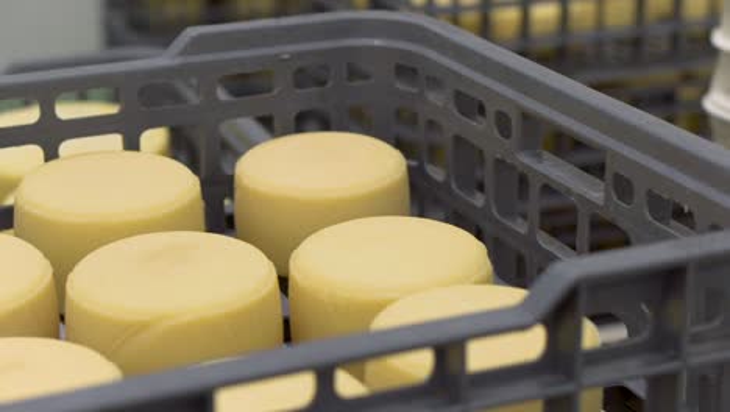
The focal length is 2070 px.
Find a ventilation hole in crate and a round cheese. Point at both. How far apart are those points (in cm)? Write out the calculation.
Ventilation hole in crate: pixel (393, 365), depth ≈ 98.4 cm
Round cheese: pixel (173, 300), depth ≈ 107.9 cm
Offset across the image ≈ 11.6 cm
Depth offset = 107.9 − 98.4 = 9.5 cm
Distance = √(offset across the image² + depth offset²) = √(11.6² + 9.5²) = 15.0 cm
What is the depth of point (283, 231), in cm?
123.0
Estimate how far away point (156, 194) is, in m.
1.23
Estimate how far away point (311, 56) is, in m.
1.32
